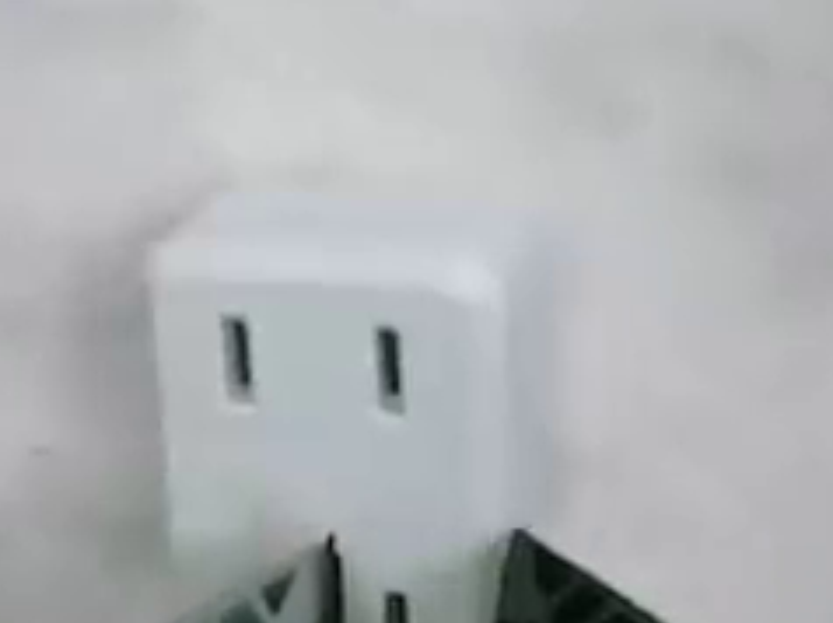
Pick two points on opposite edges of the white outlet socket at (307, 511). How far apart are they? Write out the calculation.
Actual size ≈ 3.0 cm
Opposite edges: (164, 507), (531, 519)
Apparent size = √((531 − 164)² + (519 − 507)²) = 367 px
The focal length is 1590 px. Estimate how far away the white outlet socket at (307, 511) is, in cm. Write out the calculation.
Depth = focal length × actual size / apparent size = 1590 × 3.0 / 367 = 13.0 cm
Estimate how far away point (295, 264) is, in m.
0.121
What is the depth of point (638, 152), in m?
0.122
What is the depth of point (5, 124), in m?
0.123
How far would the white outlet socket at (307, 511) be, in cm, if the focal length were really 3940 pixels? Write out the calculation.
Depth = focal length × actual size / apparent size = 3940 × 3.0 / 367 = 32.2 cm
